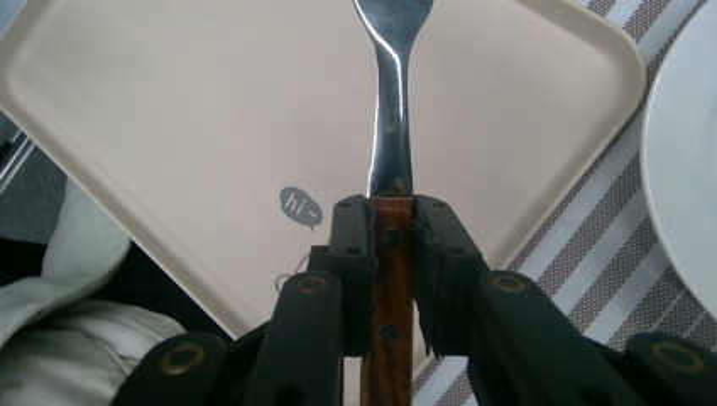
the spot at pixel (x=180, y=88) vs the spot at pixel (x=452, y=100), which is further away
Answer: The spot at pixel (x=180, y=88).
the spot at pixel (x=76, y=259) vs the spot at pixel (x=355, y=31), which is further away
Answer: The spot at pixel (x=76, y=259).
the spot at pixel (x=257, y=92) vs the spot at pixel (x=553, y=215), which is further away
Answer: The spot at pixel (x=257, y=92).
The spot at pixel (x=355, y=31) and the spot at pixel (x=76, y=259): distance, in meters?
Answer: 0.294 metres.
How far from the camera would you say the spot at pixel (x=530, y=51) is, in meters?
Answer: 0.211 metres.
